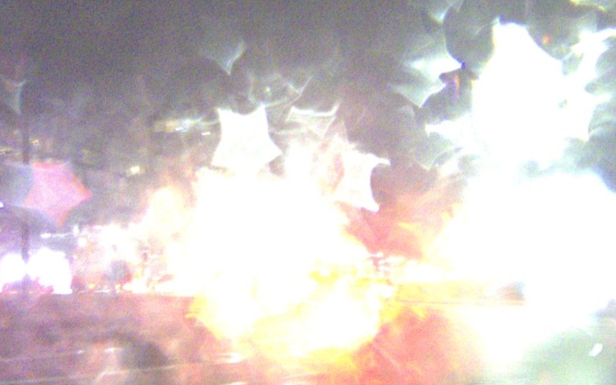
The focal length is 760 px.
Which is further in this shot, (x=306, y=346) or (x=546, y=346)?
(x=546, y=346)

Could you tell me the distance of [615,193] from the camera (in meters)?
36.4

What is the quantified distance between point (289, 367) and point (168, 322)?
6.97 meters

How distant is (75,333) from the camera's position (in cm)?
1438

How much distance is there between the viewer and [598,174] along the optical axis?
36584 millimetres

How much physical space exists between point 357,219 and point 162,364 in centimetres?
5219

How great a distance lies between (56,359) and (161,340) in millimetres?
3249

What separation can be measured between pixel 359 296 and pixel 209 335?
1870cm

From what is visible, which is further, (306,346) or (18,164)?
(18,164)

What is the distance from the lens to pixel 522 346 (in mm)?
14833

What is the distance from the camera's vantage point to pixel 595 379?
1085 centimetres

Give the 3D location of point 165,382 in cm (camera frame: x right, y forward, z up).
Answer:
(-176, 921, -226)

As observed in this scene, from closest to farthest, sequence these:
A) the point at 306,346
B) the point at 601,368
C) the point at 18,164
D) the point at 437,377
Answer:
the point at 437,377, the point at 601,368, the point at 306,346, the point at 18,164

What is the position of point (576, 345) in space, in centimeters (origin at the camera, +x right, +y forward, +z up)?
(488, 1504, -277)

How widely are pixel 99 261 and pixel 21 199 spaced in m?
24.3

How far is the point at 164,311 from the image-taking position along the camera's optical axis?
1972cm

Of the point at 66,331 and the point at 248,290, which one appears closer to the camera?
the point at 66,331

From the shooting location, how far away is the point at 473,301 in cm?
4748

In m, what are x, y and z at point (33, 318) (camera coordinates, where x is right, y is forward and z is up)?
(-6.02, 15.92, -2.66)

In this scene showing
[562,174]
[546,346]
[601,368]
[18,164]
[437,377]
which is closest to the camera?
[437,377]

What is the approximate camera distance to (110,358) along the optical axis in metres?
10.9

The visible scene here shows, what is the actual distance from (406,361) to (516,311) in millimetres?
36511

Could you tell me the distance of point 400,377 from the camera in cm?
1043
